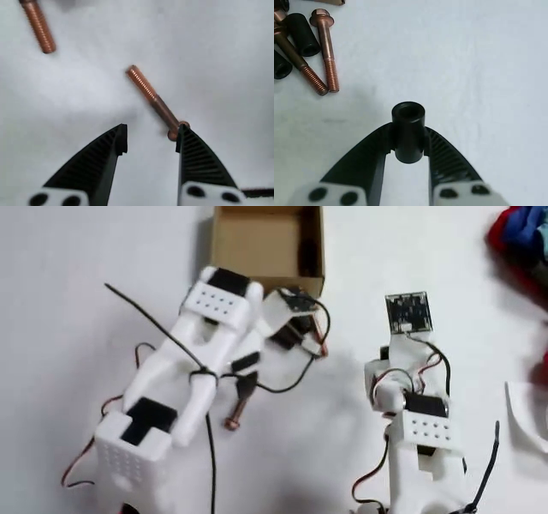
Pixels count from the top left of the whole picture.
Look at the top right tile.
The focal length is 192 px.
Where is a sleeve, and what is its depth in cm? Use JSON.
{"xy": [408, 128], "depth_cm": 11.3}
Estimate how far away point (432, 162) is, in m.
0.10
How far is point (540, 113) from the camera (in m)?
0.19
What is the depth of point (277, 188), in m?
0.15
